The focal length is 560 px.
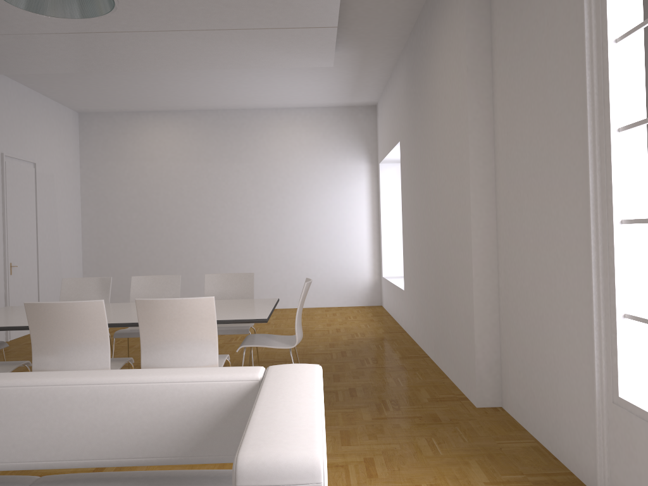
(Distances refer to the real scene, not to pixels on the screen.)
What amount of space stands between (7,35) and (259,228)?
199 inches

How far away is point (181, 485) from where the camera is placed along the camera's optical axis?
68.0 inches

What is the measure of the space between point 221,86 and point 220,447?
286 inches

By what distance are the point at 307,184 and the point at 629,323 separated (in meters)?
7.63

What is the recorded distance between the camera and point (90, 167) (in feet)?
32.0

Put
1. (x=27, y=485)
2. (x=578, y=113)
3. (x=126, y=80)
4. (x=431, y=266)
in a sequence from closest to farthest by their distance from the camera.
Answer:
(x=27, y=485) < (x=578, y=113) < (x=431, y=266) < (x=126, y=80)

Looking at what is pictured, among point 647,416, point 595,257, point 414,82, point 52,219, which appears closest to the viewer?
point 647,416

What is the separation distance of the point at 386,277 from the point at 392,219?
3.25ft

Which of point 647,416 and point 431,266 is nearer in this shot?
point 647,416

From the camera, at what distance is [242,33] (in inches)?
222

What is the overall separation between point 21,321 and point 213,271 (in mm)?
5776

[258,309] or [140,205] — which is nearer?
[258,309]

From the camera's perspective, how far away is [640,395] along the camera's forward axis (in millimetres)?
2375

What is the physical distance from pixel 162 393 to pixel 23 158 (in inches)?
286

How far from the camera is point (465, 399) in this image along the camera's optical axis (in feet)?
13.9

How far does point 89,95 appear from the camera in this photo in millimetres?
8606

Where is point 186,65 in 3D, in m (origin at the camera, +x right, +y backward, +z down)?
(-1.63, -6.65, -1.96)

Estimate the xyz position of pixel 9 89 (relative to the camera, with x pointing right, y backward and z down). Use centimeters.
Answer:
(-423, -755, -191)

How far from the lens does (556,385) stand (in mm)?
3095

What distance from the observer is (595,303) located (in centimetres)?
258

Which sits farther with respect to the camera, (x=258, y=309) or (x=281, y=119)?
(x=281, y=119)

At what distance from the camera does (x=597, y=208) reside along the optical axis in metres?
2.56

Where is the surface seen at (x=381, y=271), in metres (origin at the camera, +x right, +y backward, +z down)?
(1.00, -9.67, 0.69)
